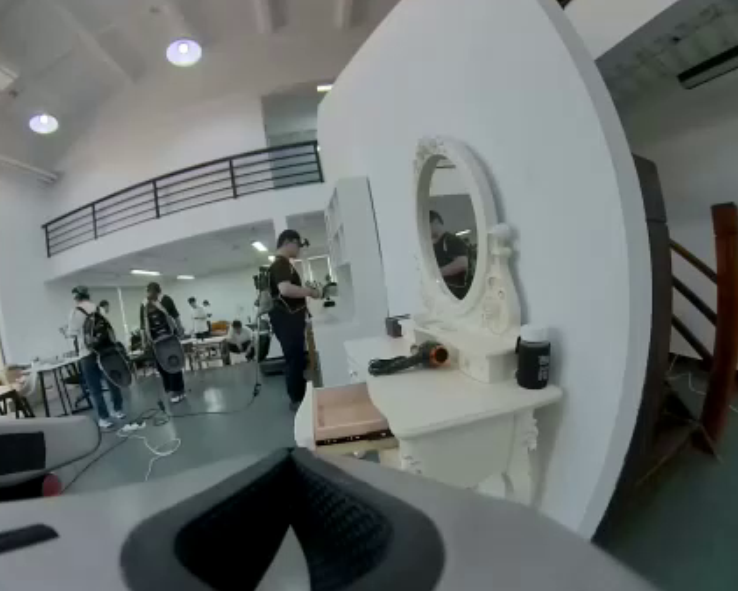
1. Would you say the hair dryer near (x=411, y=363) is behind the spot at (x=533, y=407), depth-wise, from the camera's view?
yes
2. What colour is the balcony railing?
Black
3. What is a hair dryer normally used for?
It is used to dry wet hair by blowing warm air.
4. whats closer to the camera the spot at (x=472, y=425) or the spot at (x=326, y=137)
spot at (x=472, y=425)
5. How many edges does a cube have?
Twelve
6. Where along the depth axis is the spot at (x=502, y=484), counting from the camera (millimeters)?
618
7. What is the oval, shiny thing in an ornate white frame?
A mirror
